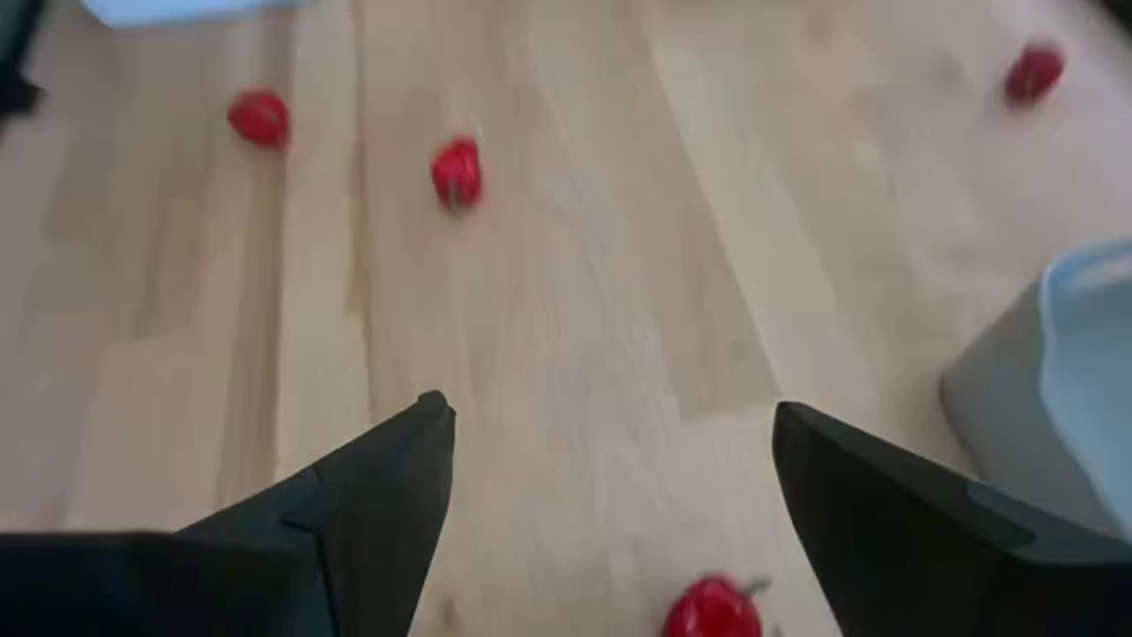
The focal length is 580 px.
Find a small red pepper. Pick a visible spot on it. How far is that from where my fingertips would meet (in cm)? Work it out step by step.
Where the fingertips would meet: at (625, 419), depth ≈ 10.9 cm
Small red pepper: at (713, 611), depth ≈ 20.7 cm
Ahead = object depth − fingertip depth = 20.7 − 10.9 = 9.8 cm
Right of the fingertips ≈ 4.2 cm
Down from the fingertips ≈ 8.7 cm
Straight-line distance = √(ahead² + right² + down²) = √(9.8² + 4.2² + 8.7²) = 13.8 cm
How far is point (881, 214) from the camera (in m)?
0.312
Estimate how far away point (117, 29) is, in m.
0.409
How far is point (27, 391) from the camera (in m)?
0.280
